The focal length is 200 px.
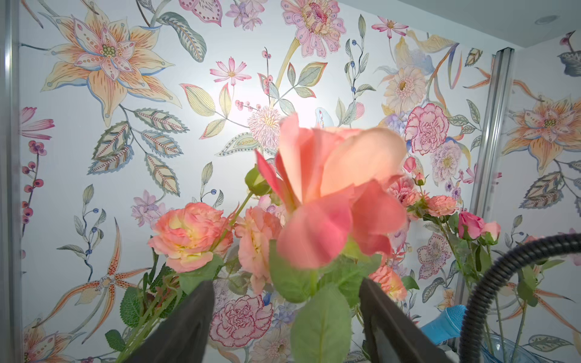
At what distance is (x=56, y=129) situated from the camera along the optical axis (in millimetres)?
387

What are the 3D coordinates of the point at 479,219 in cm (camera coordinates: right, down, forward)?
(43.7, 9.0, 46.3)

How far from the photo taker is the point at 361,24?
535 millimetres

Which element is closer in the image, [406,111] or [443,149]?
[406,111]

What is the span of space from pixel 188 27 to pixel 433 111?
0.69m

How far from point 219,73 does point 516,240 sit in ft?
3.08

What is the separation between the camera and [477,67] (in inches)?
25.74

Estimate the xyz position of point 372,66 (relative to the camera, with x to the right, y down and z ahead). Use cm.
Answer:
(23.3, -28.3, 55.6)

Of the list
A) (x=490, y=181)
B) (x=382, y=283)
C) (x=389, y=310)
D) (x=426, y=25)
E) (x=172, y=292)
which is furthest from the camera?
(x=490, y=181)

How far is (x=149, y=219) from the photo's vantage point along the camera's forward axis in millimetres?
444

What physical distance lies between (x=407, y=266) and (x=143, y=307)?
0.71 metres

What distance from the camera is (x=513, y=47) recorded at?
632mm

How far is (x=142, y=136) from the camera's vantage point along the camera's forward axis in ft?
1.40

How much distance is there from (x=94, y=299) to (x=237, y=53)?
584 millimetres

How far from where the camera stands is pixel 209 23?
43.8 centimetres

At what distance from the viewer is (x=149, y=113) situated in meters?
0.43

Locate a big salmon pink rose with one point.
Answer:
(339, 194)

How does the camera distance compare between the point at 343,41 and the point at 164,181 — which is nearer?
the point at 164,181
